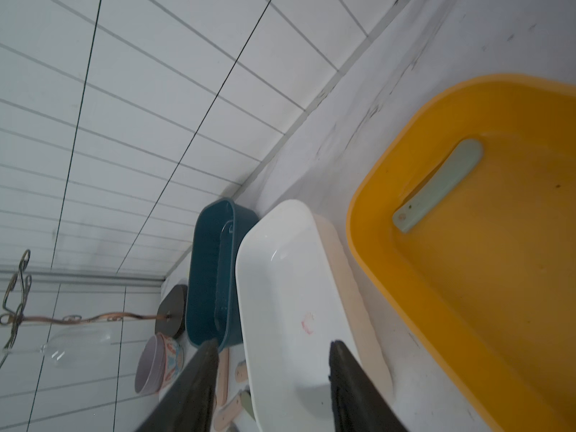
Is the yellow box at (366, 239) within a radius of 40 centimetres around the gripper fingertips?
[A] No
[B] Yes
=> B
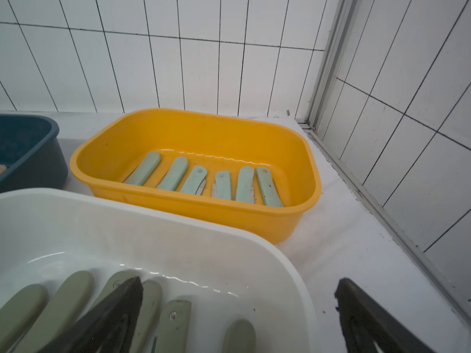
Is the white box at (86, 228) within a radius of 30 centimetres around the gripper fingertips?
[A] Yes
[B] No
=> A
